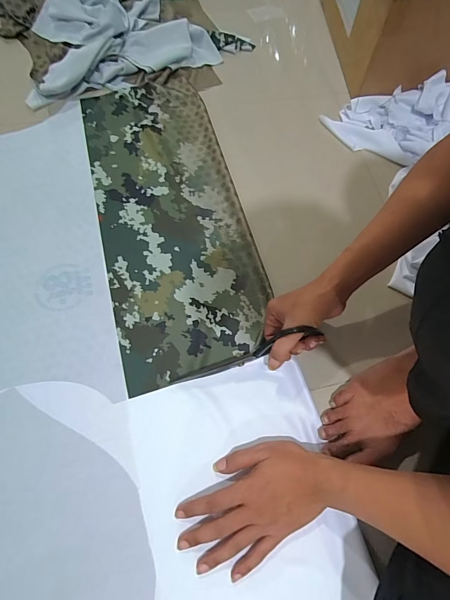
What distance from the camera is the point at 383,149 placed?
62.7cm

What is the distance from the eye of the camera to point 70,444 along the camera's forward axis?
1.548ft

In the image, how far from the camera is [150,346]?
517mm

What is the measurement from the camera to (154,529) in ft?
1.44

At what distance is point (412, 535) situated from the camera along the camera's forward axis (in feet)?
0.99

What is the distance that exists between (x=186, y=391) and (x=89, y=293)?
0.704 feet

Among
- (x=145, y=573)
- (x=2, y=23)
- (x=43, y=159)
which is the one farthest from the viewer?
(x=2, y=23)

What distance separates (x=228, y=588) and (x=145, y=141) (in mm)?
703

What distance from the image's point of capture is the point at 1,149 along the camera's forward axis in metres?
0.64

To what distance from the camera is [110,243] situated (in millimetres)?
579

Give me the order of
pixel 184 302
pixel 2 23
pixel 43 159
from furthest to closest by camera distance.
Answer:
pixel 2 23
pixel 43 159
pixel 184 302

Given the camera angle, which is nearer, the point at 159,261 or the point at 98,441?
the point at 98,441

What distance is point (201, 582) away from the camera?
0.42 m

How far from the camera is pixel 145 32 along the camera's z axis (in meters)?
0.71

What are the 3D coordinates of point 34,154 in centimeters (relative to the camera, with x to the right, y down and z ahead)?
(-34.3, -26.8, 64.2)

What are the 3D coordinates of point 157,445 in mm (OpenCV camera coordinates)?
(-85, 191, 470)

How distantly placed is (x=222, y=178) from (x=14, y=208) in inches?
14.12

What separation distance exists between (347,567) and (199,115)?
774 mm

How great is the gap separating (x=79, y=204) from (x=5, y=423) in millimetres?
351

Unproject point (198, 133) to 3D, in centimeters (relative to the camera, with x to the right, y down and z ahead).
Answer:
(-4.9, -33.3, 66.0)

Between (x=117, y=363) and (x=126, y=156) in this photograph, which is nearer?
(x=117, y=363)

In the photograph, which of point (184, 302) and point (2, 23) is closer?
point (184, 302)

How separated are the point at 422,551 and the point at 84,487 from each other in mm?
383
